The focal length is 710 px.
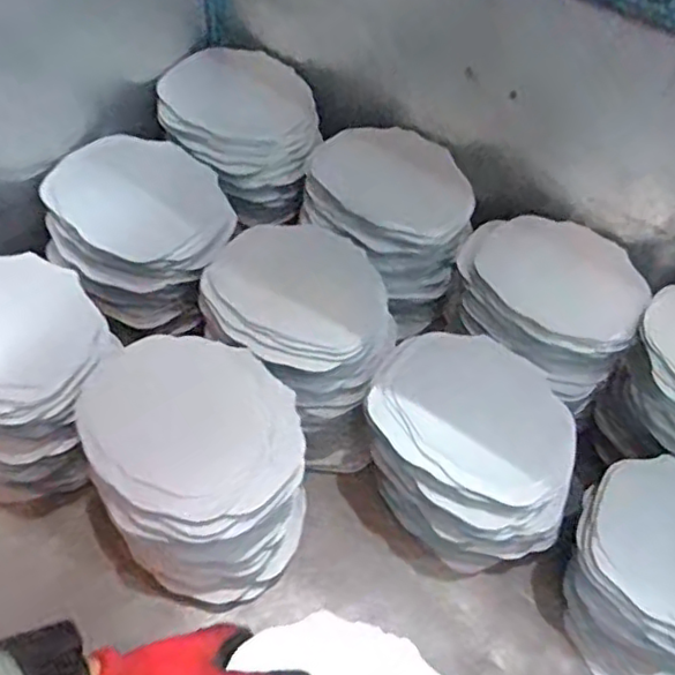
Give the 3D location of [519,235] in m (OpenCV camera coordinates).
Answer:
(0.175, -0.098, 0.683)

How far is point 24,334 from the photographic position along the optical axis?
56.6 centimetres

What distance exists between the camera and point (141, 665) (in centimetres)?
42.2

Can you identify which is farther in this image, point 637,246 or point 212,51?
point 212,51

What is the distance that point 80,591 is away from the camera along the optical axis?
610mm

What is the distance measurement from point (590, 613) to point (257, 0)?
0.65 meters

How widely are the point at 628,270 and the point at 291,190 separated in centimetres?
34.2

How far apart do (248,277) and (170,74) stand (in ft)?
0.82

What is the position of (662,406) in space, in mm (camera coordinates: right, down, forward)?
(280, 60, 613)

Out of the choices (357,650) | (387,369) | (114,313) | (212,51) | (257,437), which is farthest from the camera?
(212,51)

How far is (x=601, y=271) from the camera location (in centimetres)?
69.0

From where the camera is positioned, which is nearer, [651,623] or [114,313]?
[651,623]

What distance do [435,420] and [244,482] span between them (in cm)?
16.2

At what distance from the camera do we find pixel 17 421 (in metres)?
0.53

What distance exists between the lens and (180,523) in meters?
0.50

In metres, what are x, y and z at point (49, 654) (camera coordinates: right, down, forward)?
(-0.177, 0.195, 0.431)

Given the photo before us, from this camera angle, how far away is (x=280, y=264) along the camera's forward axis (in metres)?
0.63

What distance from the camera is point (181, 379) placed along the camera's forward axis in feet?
1.83

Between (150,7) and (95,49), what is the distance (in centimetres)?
7.1

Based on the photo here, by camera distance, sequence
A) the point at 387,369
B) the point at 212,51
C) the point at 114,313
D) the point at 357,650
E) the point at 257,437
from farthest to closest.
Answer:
the point at 212,51, the point at 114,313, the point at 387,369, the point at 257,437, the point at 357,650

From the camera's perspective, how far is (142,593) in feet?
2.00

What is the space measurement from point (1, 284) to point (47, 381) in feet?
0.33
